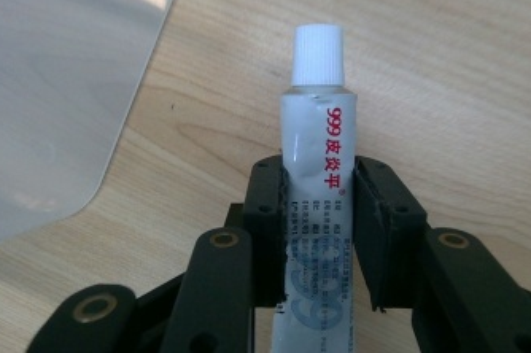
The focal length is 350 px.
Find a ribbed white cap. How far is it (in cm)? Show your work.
Location: (318, 53)
Edges: (317, 24), (317, 85)
Apparent span = 85 - 24 = 61 px
Real span ≈ 1.6 cm
Depth = focal length × real span / apparent span = 350 × 1.6 / 61 = 9.2 cm
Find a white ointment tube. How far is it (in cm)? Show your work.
Location: (315, 180)
Edges: (286, 188), (351, 188)
Apparent span = 351 - 286 = 65 px
Real span ≈ 1.8 cm
Depth = focal length × real span / apparent span = 350 × 1.8 / 65 = 9.7 cm
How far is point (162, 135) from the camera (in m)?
0.140
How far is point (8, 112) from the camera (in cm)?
14.5
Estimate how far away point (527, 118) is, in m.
0.128
